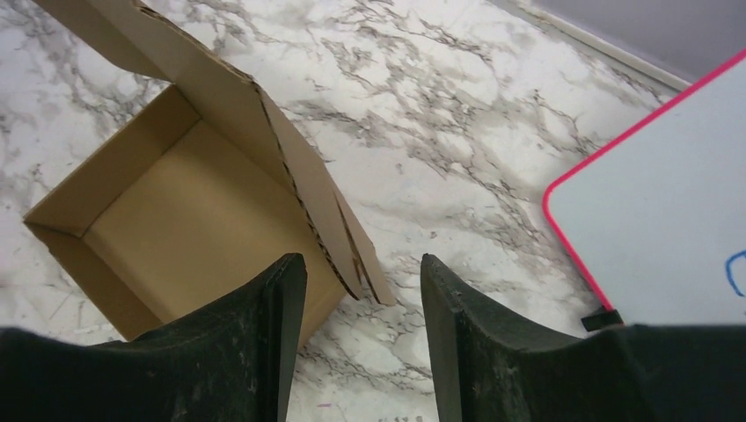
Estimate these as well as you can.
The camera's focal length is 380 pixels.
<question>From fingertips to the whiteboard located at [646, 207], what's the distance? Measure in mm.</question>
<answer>~272 mm</answer>
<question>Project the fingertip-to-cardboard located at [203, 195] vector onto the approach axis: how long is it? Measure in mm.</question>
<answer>~190 mm</answer>
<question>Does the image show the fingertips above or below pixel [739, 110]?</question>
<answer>below</answer>
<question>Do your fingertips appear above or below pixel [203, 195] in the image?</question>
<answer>below</answer>
